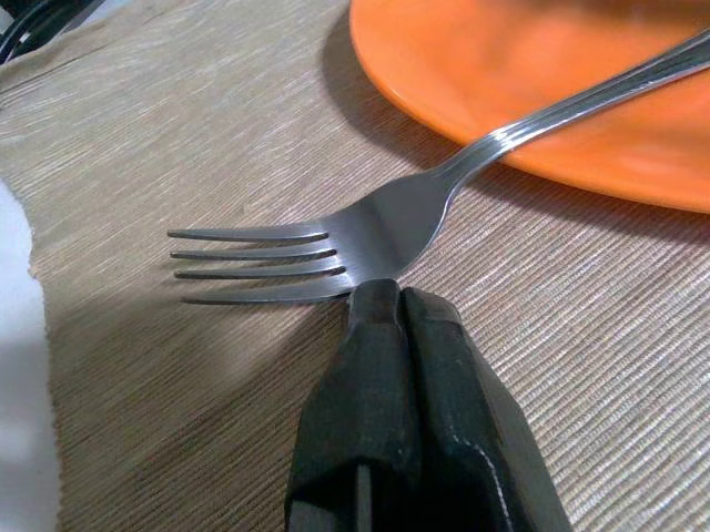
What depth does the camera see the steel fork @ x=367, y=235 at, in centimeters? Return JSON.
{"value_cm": 11.7}
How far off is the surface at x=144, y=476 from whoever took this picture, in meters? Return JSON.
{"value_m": 0.096}
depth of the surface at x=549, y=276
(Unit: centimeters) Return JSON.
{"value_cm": 10.4}
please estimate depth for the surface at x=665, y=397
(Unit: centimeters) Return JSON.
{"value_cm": 8.7}
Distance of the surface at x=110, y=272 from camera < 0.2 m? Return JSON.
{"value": true}
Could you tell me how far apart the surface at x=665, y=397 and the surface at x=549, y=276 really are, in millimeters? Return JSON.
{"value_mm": 32}
